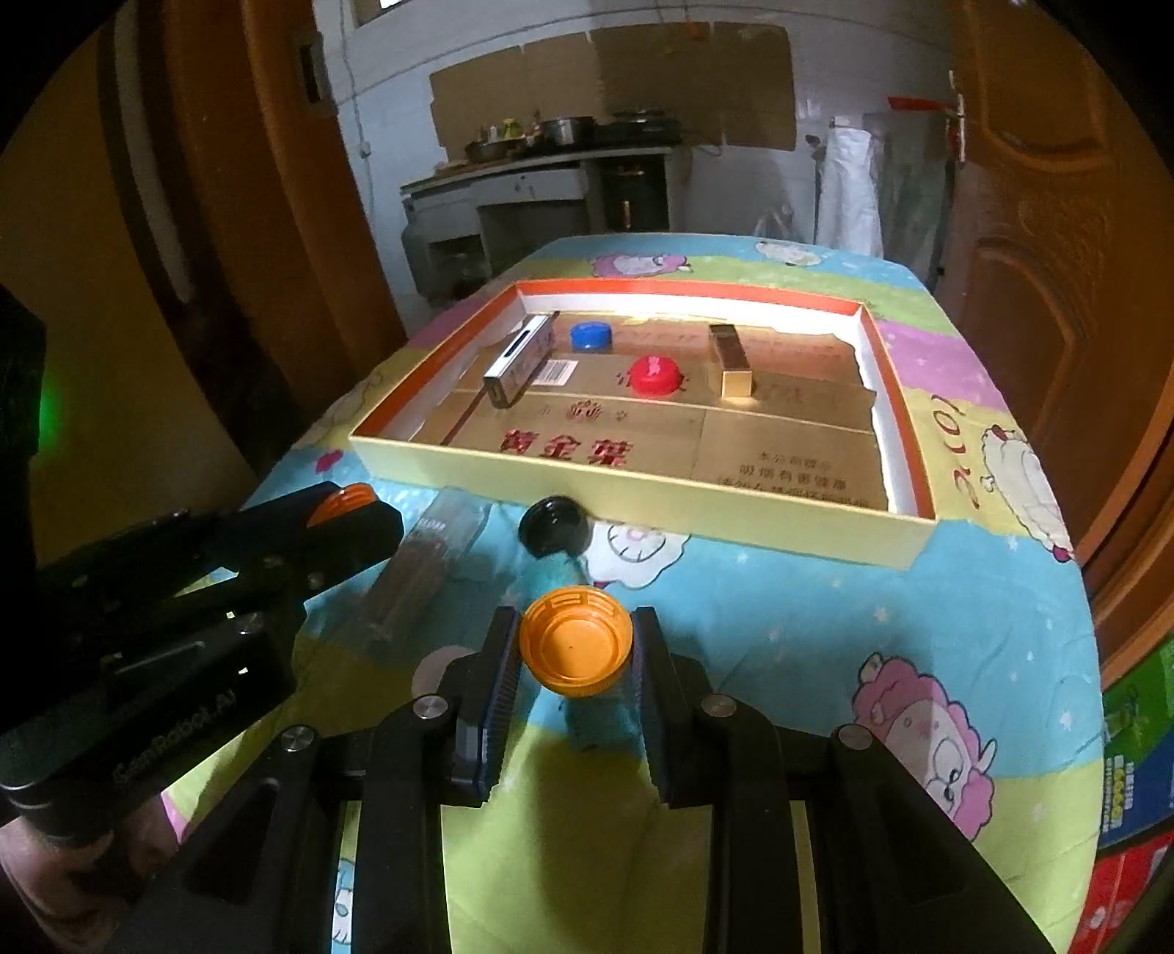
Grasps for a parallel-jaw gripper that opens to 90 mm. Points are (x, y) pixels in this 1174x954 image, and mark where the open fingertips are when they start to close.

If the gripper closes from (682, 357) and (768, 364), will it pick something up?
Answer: Yes

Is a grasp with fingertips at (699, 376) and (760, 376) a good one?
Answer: Yes

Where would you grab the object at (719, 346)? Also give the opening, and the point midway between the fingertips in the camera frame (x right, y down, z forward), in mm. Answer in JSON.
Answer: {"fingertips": [[698, 367], [756, 366]], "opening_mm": 39, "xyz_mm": [94, -86, 266]}

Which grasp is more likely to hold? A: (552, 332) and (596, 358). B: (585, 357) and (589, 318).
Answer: B

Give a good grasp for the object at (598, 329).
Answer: [[588, 354], [595, 318]]

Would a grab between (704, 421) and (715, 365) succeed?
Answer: No

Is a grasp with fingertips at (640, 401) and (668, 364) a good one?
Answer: Yes

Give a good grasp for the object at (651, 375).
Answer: [[623, 373], [693, 377]]

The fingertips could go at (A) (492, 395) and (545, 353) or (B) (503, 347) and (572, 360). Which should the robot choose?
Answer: B

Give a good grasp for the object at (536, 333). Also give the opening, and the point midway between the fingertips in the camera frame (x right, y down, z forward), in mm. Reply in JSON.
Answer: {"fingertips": [[478, 396], [520, 402]], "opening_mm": 33, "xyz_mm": [-50, -65, 275]}

